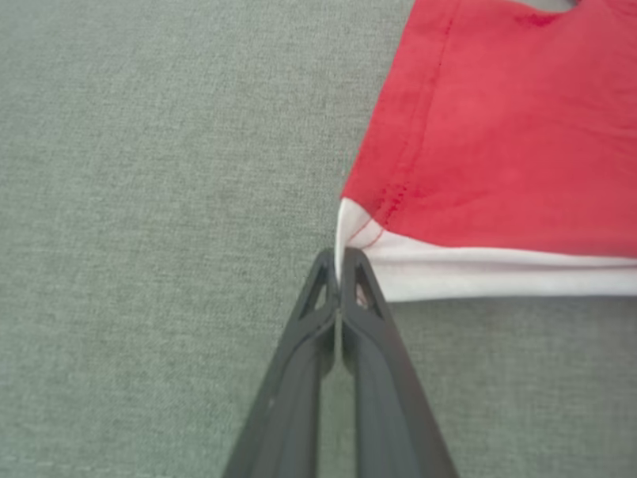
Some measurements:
If I'm looking through this camera, how far away is the point at 399,152? Answer in millimetres. A rough figure will do. Its depth is about 147 mm.
How far does the camera sit from the garment at pixel 602,129? Answer in millimetres. A rough figure will do. Approximately 148 mm.
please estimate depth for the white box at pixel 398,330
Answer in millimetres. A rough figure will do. The camera can't see the white box from here.
Which is the closer of the two, the point at 123,305 or the point at 176,96? the point at 123,305
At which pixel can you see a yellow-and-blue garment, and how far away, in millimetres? This image doesn't seem to have a yellow-and-blue garment in it.
